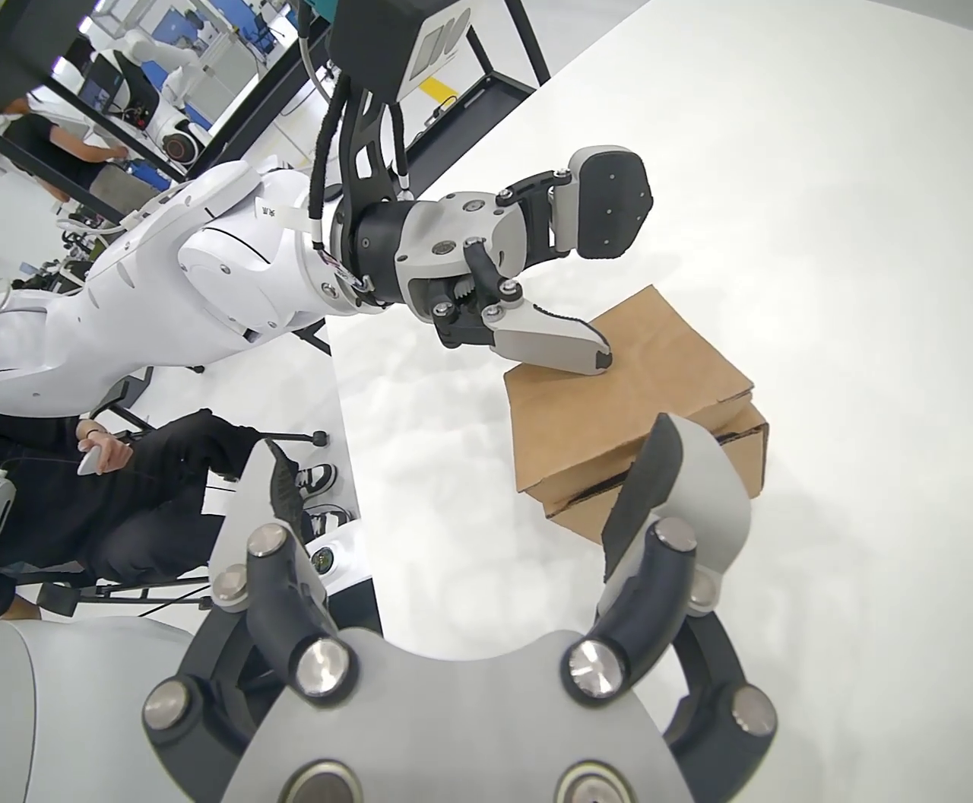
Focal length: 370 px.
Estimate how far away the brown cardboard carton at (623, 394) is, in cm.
14.2
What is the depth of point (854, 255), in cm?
19.4
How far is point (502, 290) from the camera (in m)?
0.163
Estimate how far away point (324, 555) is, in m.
0.604
